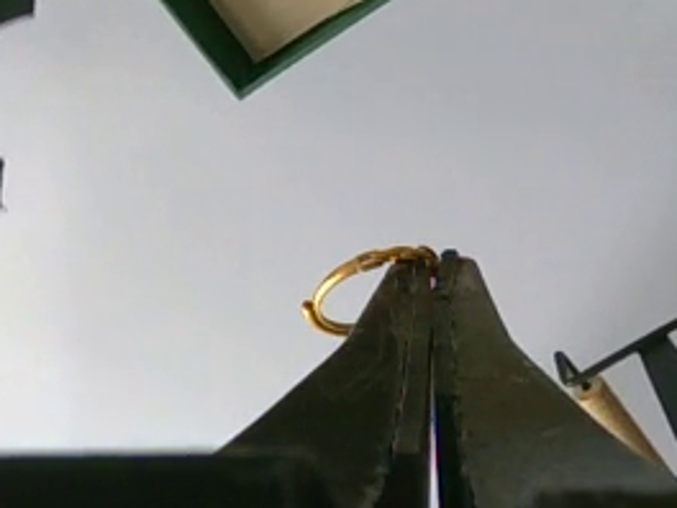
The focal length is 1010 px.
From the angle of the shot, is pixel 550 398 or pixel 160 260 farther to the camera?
pixel 160 260

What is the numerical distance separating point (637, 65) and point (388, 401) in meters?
0.58

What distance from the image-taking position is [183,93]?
2.125 feet

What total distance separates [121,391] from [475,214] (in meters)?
0.28

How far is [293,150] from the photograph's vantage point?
66.0 centimetres

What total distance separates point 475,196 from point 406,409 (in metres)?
0.59

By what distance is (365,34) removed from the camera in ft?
2.05

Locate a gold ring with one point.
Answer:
(357, 283)

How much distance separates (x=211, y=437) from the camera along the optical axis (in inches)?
29.86

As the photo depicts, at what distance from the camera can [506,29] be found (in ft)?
2.03

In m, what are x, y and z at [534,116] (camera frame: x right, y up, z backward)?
(0.128, 0.089, -0.641)

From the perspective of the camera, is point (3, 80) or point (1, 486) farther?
point (3, 80)

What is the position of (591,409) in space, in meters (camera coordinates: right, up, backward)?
(0.125, -0.076, -0.496)

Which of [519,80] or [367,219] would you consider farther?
[367,219]

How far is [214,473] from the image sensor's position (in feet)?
0.12

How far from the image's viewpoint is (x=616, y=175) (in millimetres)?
656

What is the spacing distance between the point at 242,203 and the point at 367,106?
0.355 feet

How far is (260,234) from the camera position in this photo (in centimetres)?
68.7
